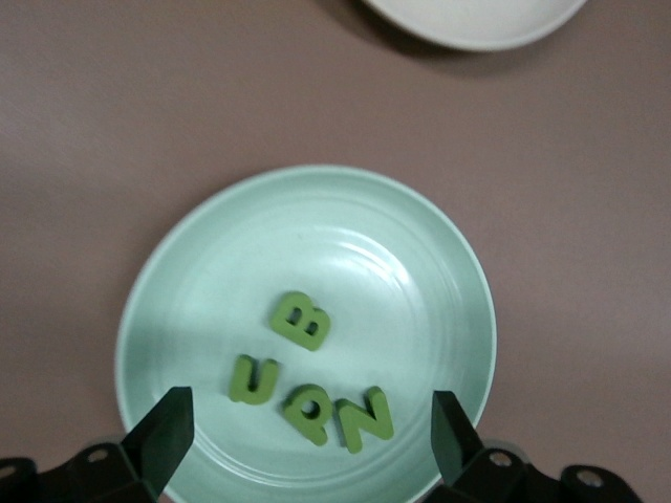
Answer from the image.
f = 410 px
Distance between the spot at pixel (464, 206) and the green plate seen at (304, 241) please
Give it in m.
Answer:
Around 0.103 meters.
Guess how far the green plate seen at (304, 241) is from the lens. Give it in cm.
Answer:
22.1 centimeters, roughly.
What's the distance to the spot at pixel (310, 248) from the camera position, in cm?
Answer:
The camera is 22.2 centimeters from the spot at pixel (310, 248).
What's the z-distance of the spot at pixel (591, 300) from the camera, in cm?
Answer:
28.1 centimeters from the camera.
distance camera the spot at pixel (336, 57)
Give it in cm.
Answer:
It's 22.3 centimeters away.
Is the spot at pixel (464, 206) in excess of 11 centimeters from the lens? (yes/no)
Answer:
yes
